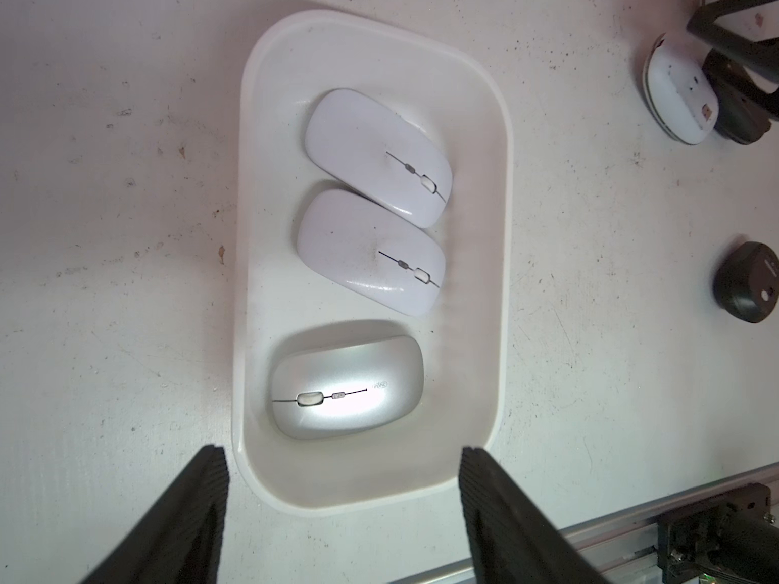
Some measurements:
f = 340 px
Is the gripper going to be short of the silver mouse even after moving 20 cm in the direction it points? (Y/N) N
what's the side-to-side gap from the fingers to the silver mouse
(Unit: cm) The lateral offset of the silver mouse from the gripper fingertips is 0.6 cm left.
